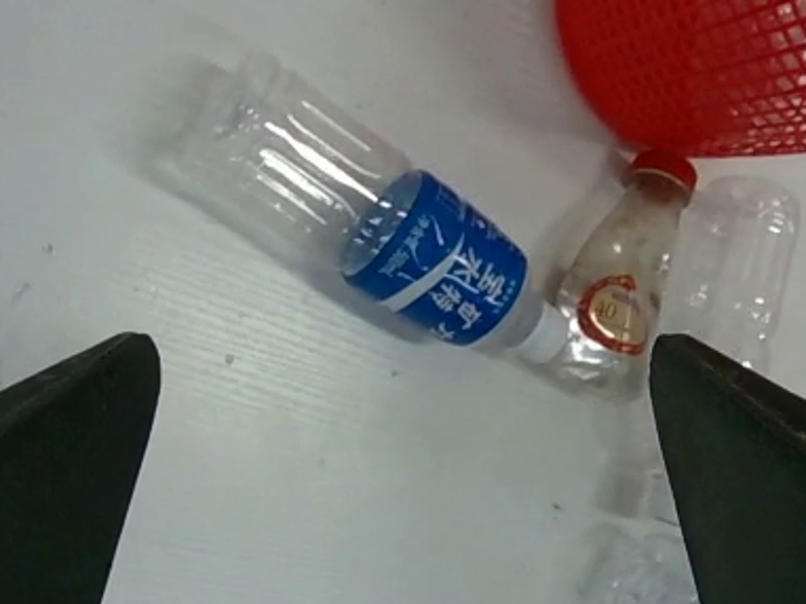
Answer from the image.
Q: Are my finger tips less than 60 centimeters off from the blue-labelled bottle at pixel (290, 165)?
Options: Yes | No
A: Yes
